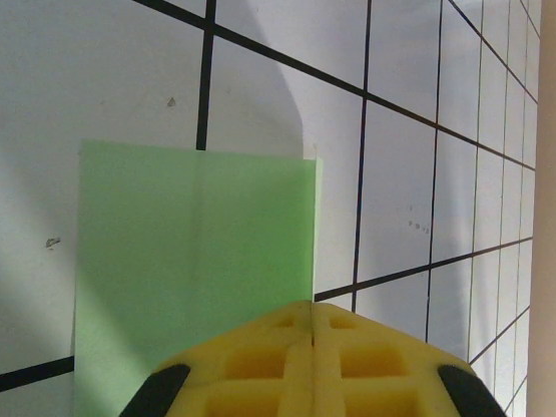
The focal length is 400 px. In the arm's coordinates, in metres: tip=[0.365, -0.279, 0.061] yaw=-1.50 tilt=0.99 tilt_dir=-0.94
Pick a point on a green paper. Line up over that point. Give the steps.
Green paper: pixel (197, 239)
Going straight down, the gripper lands at: (181, 287)
Error right in the picture ≈ 0.006 m
Error up in the picture ≈ 0.015 m
Picture right, in the arm's axes = (cos(yaw), sin(yaw)) = (cos(-1.50), sin(-1.50)) = (0.071, -0.997)
Picture up, in the arm's axes = (-sin(yaw), cos(yaw)) = (0.997, 0.071)
Move = error right · picture right + error up · picture up = 0.006 · (0.071, -0.997) + 0.015 · (0.997, 0.071) = (0.015, -0.005) m
Target = tip + move = (0.365, -0.279) + (0.015, -0.005) = (0.380, -0.284) m
Length of the move = √(0.015² + (-0.005)²) = 0.016 m
Lined up before moving (within 0.02 m)? 0.016 < 0.02, so yes
